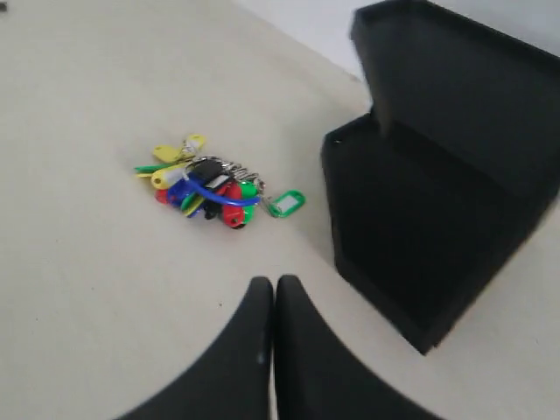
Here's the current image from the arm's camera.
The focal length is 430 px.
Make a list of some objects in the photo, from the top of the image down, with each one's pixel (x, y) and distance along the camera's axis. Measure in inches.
1. black open box: [454, 163]; 11.2 in
2. green key tag: [148, 169]; 18.5 in
3. bunch of colorful keys: [215, 186]; 17.0 in
4. green key tag: [248, 190]; 17.7 in
5. green key tag: [284, 206]; 18.8 in

